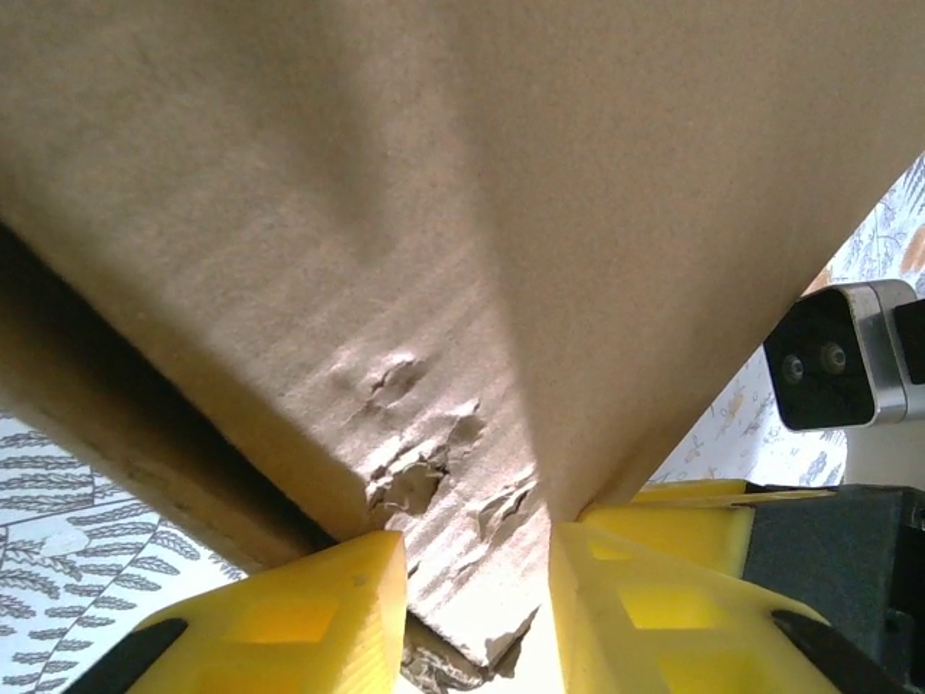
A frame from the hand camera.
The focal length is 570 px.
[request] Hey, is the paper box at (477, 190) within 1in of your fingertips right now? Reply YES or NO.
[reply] NO
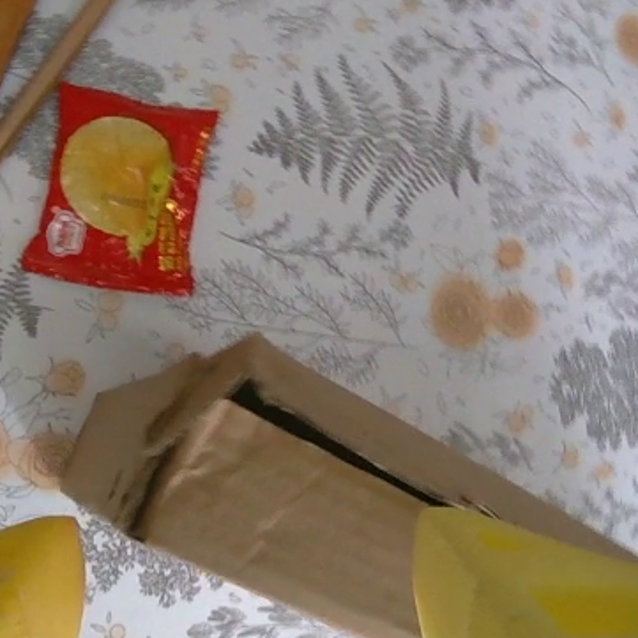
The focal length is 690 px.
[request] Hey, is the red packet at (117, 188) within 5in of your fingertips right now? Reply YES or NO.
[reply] NO
